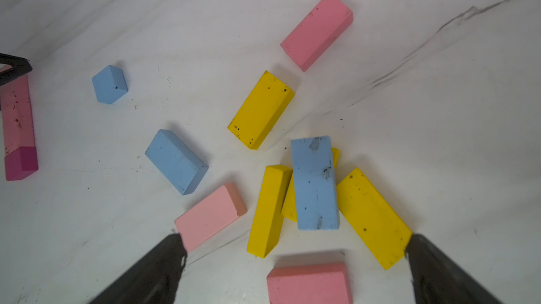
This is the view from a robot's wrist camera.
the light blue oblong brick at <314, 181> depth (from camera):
6 inches
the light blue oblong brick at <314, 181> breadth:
1 inch
